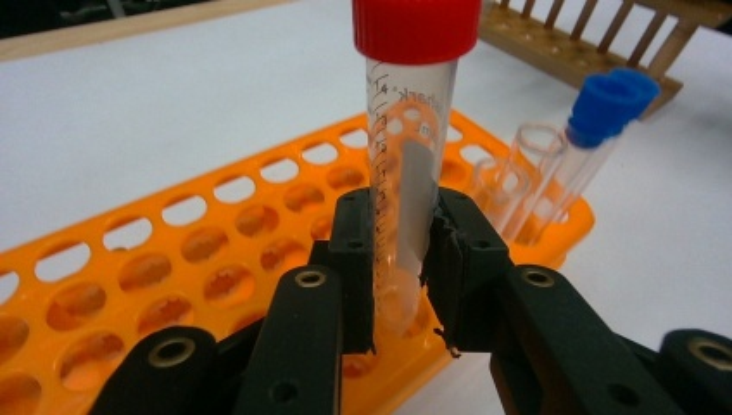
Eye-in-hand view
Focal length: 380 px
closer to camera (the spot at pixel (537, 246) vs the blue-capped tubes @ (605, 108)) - The blue-capped tubes @ (605, 108)
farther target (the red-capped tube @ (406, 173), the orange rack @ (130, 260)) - The orange rack
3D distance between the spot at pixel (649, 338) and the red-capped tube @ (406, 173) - 18.6cm
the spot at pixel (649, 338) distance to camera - 18.5cm
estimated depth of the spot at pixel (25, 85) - 29.2cm
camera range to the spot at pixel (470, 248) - 7.6cm
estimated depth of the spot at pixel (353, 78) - 33.0cm
